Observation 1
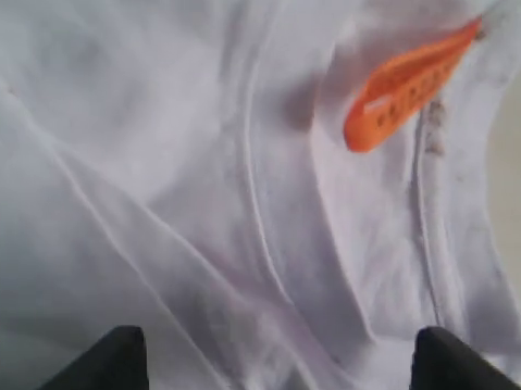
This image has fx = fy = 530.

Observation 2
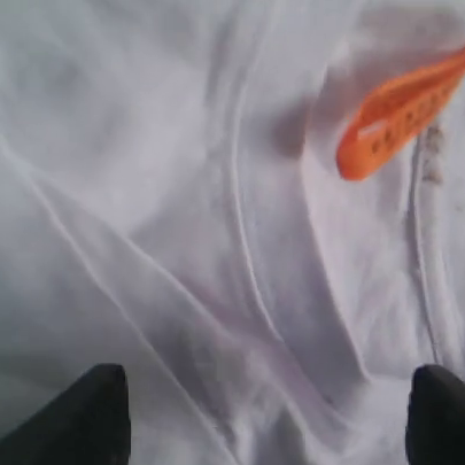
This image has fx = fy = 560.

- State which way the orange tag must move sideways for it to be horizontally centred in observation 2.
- left
